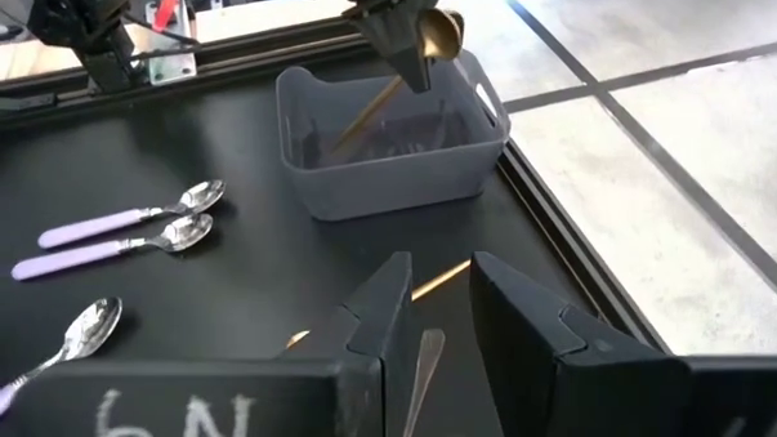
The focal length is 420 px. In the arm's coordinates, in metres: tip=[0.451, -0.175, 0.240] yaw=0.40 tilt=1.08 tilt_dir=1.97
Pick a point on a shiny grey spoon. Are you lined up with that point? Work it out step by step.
Shiny grey spoon: at (90, 329)
Going straight down, the gripper lands: below the picture
Error right in the picture ≈ -0.252 m
Error up in the picture ≈ 0.074 m
Picture right, in the arm's axes = (cos(yaw), sin(yaw)) = (cos(0.40), sin(0.40)) = (0.921, 0.389)
Picture up, in the arm's axes = (-sin(yaw), cos(yaw)) = (-0.389, 0.921)
Move = error right * picture right + error up * picture up = -0.252 * (0.921, 0.389) + 0.074 * (-0.389, 0.921) = (-0.261, -0.030) m
Target = tip + move = (0.451, -0.175) + (-0.261, -0.030) = (0.190, -0.205) m
Length of the move = sqrt((-0.261)^2 + (-0.030)^2) = 0.263 m
Lined up (within 0.02 m)? 0.263 >= 0.02, so no
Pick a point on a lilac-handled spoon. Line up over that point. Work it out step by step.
Lilac-handled spoon: at (204, 194)
Going straight down, the gripper lands: below the picture
Error right in the picture ≈ -0.204 m
Error up in the picture ≈ 0.203 m
Picture right, in the arm's axes = (cos(yaw), sin(yaw)) = (cos(0.40), sin(0.40)) = (0.921, 0.389)
Picture up, in the arm's axes = (-sin(yaw), cos(yaw)) = (-0.389, 0.921)
Move = error right * picture right + error up * picture up = -0.204 * (0.921, 0.389) + 0.203 * (-0.389, 0.921) = (-0.267, 0.108) m
Target = tip + move = (0.451, -0.175) + (-0.267, 0.108) = (0.184, -0.067) m
Length of the move = sqrt((-0.267)^2 + 0.108^2) = 0.288 m
Lined up before the move (within 0.02 m)? 0.288 >= 0.02, so no
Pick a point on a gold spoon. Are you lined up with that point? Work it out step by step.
Gold spoon: at (442, 29)
Going straight down, the gripper lands: below the picture
Error right in the picture ≈ 0.012 m
Error up in the picture ≈ 0.235 m
Picture right, in the arm's axes = (cos(yaw), sin(yaw)) = (cos(0.40), sin(0.40)) = (0.921, 0.389)
Picture up, in the arm's axes = (-sin(yaw), cos(yaw)) = (-0.389, 0.921)
Move = error right * picture right + error up * picture up = 0.012 * (0.921, 0.389) + 0.235 * (-0.389, 0.921) = (-0.080, 0.221) m
Target = tip + move = (0.451, -0.175) + (-0.080, 0.221) = (0.371, 0.046) m
Length of the move = sqrt((-0.080)^2 + 0.221^2) = 0.235 m
Lined up (within 0.02 m)? 0.235 >= 0.02, so no
